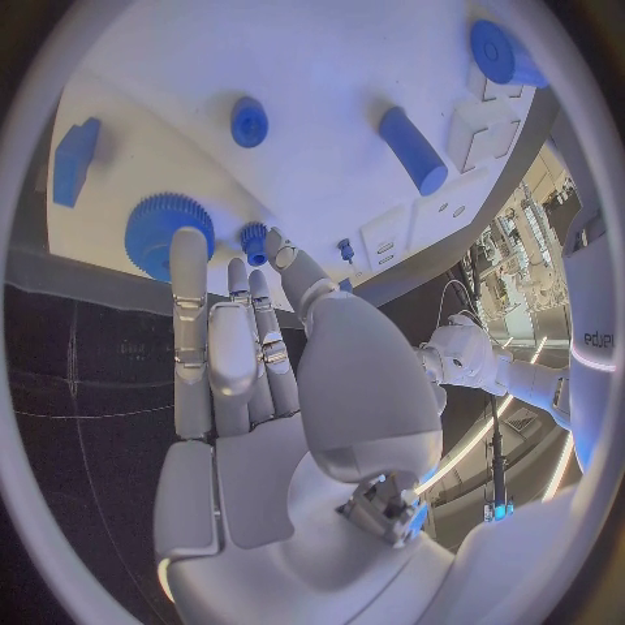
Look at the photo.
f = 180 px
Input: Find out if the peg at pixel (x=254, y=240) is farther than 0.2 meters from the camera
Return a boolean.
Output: false
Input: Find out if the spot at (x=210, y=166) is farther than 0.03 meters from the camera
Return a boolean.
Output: true
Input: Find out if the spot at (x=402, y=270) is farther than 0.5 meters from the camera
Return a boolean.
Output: false
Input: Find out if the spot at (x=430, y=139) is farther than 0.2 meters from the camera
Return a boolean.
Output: false
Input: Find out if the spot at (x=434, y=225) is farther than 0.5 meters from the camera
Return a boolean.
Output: false
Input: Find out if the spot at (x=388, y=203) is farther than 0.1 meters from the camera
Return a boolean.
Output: true
